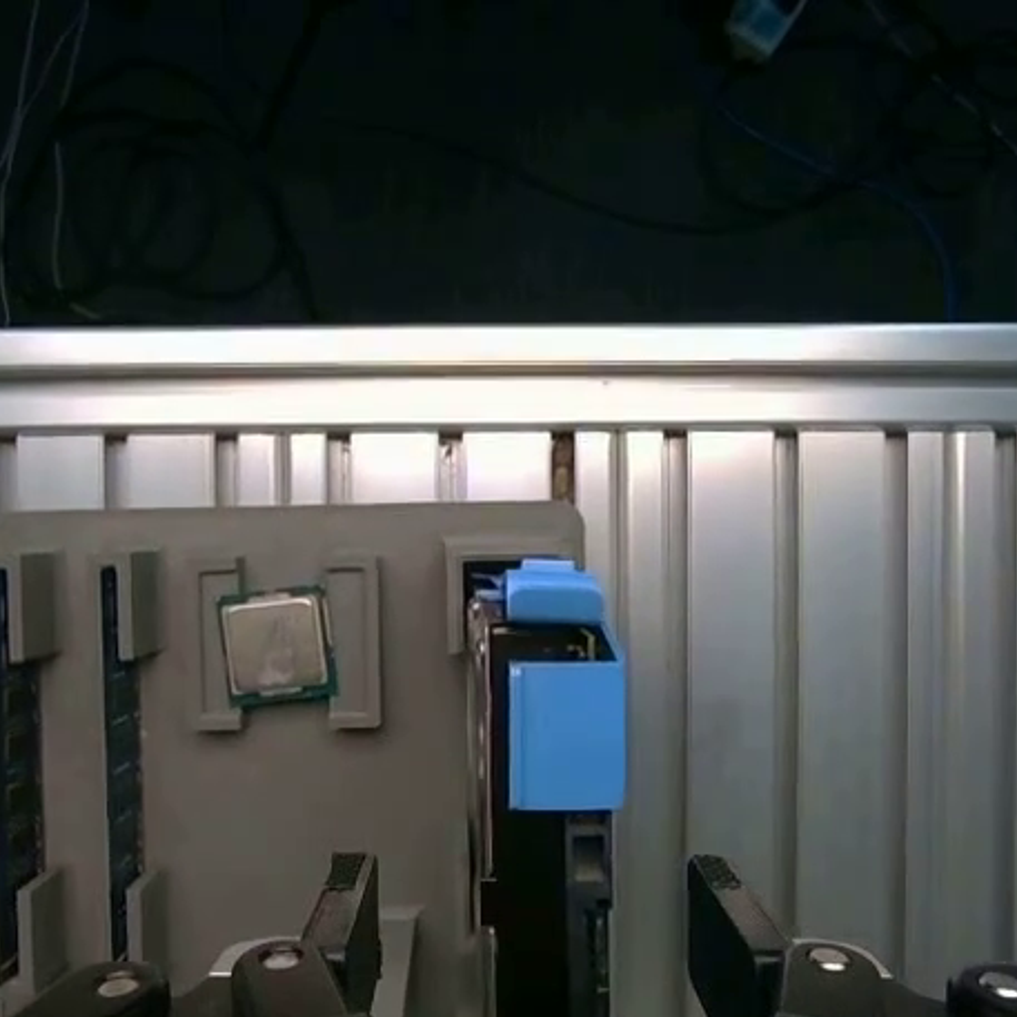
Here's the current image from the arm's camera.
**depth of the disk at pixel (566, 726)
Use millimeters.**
approx. 154 mm

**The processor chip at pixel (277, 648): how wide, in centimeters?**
approx. 3.6 cm

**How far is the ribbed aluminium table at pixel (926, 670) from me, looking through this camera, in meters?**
approx. 0.316 m

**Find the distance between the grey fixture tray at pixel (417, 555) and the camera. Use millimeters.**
approx. 305 mm

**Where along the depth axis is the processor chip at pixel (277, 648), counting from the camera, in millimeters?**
approx. 293 mm

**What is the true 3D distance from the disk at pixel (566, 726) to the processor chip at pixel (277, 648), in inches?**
approx. 6.4 in

